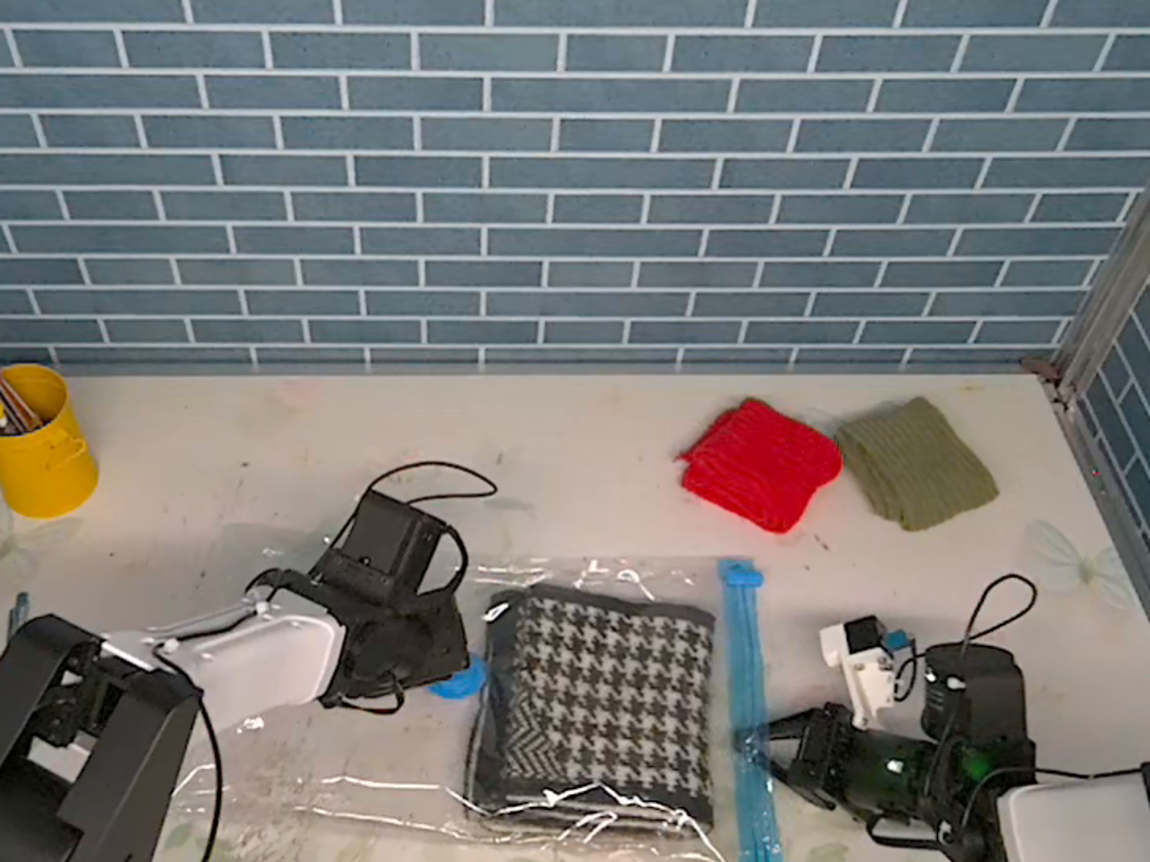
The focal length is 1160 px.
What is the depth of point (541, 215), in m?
1.117
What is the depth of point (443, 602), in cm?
87.8
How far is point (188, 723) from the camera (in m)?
0.523
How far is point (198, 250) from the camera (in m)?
1.150
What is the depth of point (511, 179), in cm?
108.3
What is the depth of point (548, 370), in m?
1.272
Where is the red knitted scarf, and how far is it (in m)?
(762, 464), 1.101 m
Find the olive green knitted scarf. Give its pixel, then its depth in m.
(909, 458), 1.101 m
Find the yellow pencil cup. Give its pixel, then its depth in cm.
(48, 471), 105.5 cm
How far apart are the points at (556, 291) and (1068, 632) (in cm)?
57.5
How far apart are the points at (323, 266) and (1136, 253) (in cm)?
79.7
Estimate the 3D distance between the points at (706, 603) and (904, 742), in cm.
22.9
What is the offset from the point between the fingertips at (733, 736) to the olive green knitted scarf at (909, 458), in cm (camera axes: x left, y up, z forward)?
-20.4, 22.5, 17.0
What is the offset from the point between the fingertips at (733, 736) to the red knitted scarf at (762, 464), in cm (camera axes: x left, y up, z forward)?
-6.5, 21.9, 17.0
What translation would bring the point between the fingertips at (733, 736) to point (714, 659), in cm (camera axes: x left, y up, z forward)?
0.5, 5.4, 4.8
